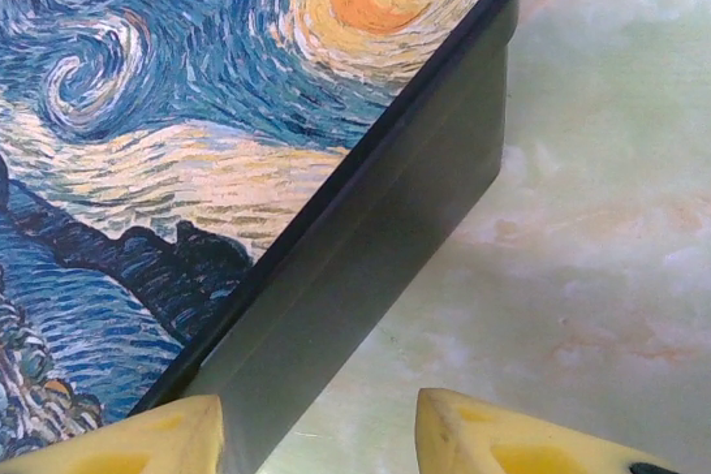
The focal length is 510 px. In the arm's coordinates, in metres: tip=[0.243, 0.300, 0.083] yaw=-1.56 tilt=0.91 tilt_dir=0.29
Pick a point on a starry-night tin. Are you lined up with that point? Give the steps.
Starry-night tin: at (151, 100)
Spot straight below the gripper: (396, 428)
Offset right in the picture ≈ -0.034 m
Offset up in the picture ≈ 0.069 m
Picture right, in the arm's axes = (cos(yaw), sin(yaw)) = (cos(-1.56), sin(-1.56)) = (0.011, -1.000)
Picture up, in the arm's axes = (-sin(yaw), cos(yaw)) = (1.000, 0.011)
Move = offset right * picture right + offset up * picture up = -0.034 * (0.011, -1.000) + 0.069 * (1.000, 0.011) = (0.069, 0.035) m
New position = tip + move = (0.243, 0.300) + (0.069, 0.035) = (0.312, 0.335) m
Distance to move = sqrt(0.069^2 + 0.035^2) = 0.077 m
Lined up (within 0.02 m)? 0.077 >= 0.02, so no
